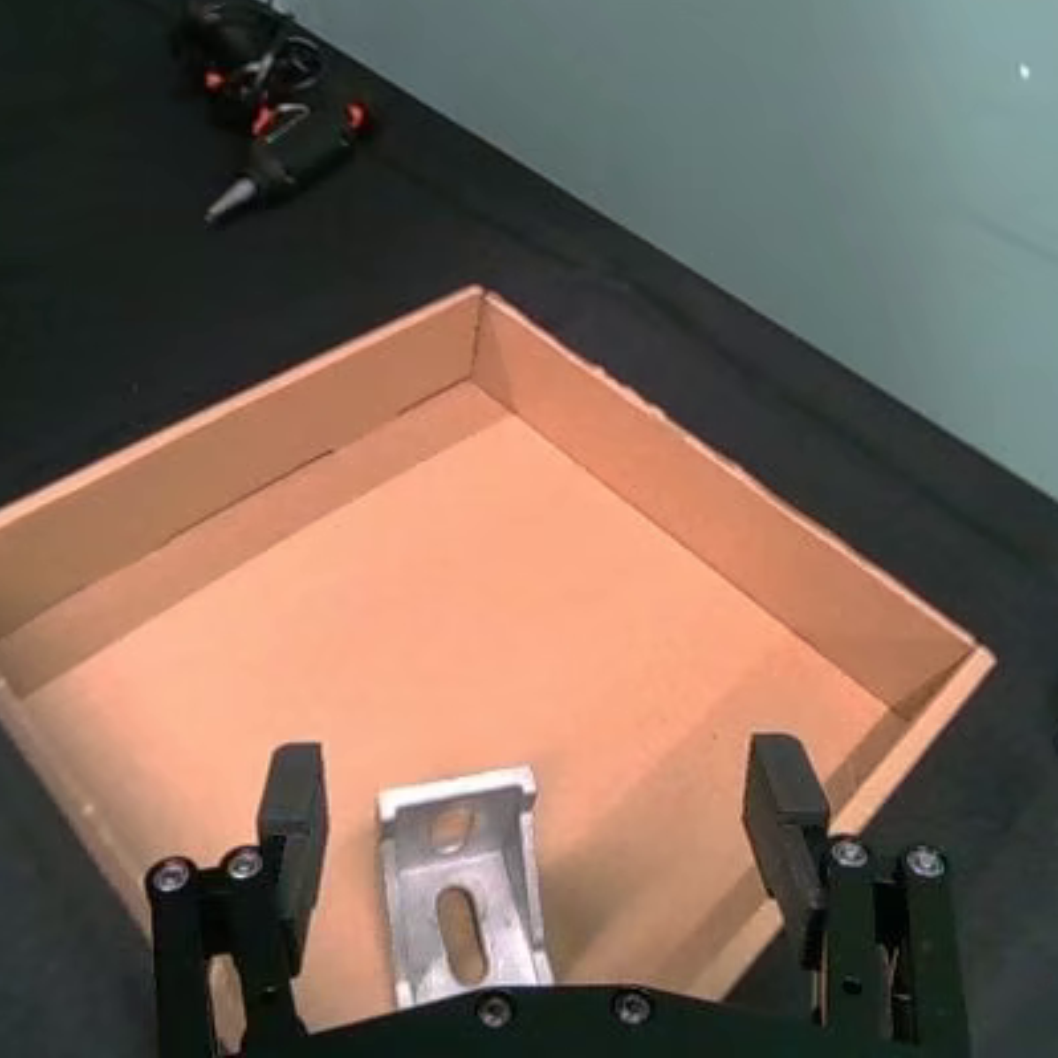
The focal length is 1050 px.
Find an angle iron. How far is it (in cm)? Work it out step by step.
Location: (462, 879)
Opposite edges: (384, 896), (537, 880)
Span in pixels = √((537 - 384)² + (896 - 880)²) = 154 px
True span ≈ 3.5 cm
Distance from the camera = focal length × true span / span in pixels = 1050 × 3.5 / 154 = 23.9 cm
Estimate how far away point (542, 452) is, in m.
0.368
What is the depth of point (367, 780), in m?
0.272
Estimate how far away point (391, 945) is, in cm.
24.3
